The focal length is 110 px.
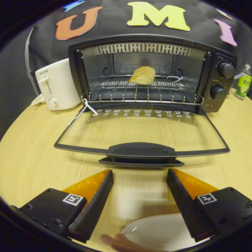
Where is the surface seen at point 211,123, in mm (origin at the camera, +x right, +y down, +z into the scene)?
(195, -9, 209)

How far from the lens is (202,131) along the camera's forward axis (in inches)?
7.74

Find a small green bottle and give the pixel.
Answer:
(243, 83)

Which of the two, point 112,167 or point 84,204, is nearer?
point 84,204

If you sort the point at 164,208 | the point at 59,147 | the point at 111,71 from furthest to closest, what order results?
the point at 111,71
the point at 59,147
the point at 164,208

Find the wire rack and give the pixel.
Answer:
(137, 92)

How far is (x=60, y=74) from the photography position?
213mm

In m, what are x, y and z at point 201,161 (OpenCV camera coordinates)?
(0.120, 0.066, 0.148)

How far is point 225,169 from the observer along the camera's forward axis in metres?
0.12

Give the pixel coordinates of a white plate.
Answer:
[155,232]

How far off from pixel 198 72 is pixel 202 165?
20.1cm

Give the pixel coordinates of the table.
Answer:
[29, 164]

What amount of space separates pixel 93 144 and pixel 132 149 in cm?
9.8

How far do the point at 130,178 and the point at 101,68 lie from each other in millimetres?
309

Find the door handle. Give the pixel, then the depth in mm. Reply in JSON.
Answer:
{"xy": [141, 151], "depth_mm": 124}

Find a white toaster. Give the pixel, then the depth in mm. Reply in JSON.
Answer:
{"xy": [58, 85], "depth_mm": 229}

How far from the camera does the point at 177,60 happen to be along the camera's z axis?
0.28 m

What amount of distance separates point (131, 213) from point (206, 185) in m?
0.10

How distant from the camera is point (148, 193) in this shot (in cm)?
12.2

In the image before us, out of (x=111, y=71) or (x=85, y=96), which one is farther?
(x=111, y=71)

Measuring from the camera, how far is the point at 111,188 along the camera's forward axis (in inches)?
5.21

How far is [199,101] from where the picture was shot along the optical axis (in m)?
0.20

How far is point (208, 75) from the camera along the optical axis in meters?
0.15
